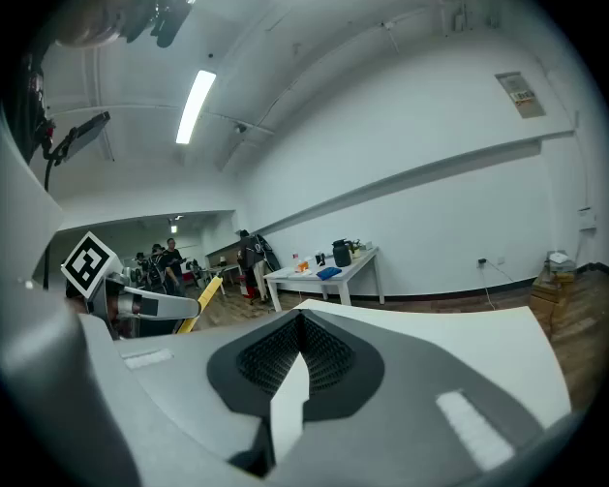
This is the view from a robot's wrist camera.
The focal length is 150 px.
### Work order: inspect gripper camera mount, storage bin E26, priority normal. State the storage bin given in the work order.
Bin E26

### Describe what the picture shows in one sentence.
A fisheye view past a grey and black gripper shows a white-walled room with a white table holding various items, a square black-and-white marker on a device at the left, and people standing in the background.

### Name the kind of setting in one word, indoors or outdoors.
Indoors

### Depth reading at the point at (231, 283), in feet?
14.4 feet

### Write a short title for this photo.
Gripper's view of a white-walled workroom

